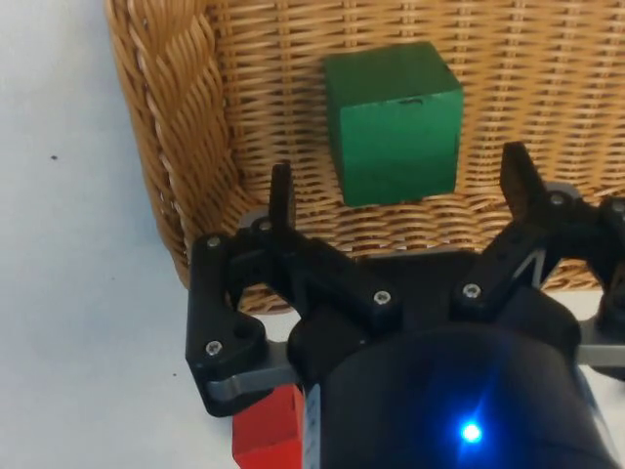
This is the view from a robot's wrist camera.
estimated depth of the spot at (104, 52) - 27.4cm
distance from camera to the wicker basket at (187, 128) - 25.3cm
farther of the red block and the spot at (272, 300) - the red block
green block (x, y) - (393, 119)
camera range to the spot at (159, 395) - 43.9cm
